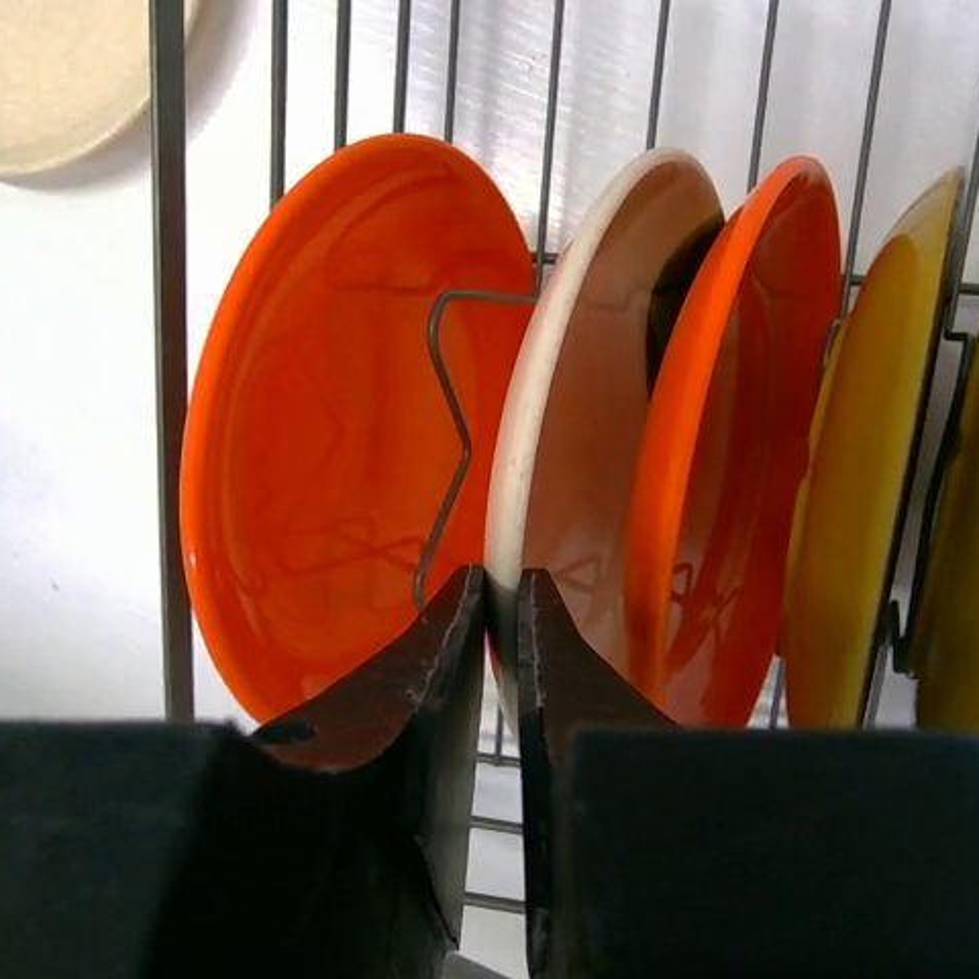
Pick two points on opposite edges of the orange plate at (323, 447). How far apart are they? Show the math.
Real size ≈ 12.5 cm
Edges: (233, 692), (432, 139)
Apparent size = √((432 - 233)² + (692 - 139)²) = 588 px
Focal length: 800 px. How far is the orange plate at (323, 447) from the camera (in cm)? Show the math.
Distance = focal length · real size / apparent size = 800 · 12.5 / 588 = 17.0 cm
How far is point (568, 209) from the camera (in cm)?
26.1
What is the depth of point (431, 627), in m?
0.11
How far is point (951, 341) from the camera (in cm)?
24.5
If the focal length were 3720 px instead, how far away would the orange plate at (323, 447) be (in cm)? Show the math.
Distance = focal length · real size / apparent size = 3720 · 12.5 / 588 = 79.1 cm
